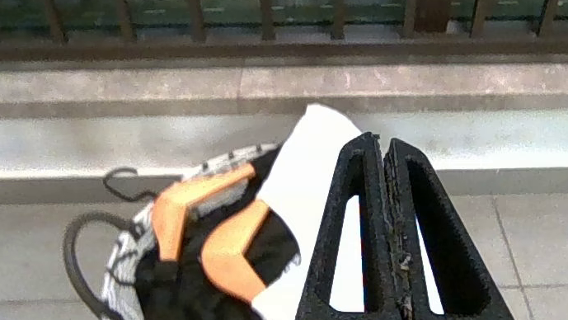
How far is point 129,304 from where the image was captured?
2.146ft

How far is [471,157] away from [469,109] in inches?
5.57

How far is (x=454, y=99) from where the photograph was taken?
3.068 ft

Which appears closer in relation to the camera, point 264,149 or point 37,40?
point 264,149

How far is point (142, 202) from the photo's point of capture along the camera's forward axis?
114.9 cm

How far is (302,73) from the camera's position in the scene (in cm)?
99.4

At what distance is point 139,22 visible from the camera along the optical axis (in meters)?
1.019

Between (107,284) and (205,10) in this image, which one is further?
(205,10)

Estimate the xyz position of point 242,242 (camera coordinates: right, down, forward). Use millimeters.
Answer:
(-43, 91, 604)

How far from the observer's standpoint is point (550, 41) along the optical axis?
3.058ft

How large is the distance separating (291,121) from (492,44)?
0.393m

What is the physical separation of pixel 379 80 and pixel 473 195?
1.115 ft

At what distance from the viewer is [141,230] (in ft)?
2.255

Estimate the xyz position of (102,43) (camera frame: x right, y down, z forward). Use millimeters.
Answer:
(-324, -211, 1016)

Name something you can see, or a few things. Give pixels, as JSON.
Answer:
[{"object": "dark loop handle", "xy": [71, 251]}]

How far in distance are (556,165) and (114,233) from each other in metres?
0.895

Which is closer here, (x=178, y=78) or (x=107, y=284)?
(x=107, y=284)

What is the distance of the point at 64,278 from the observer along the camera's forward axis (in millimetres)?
1035
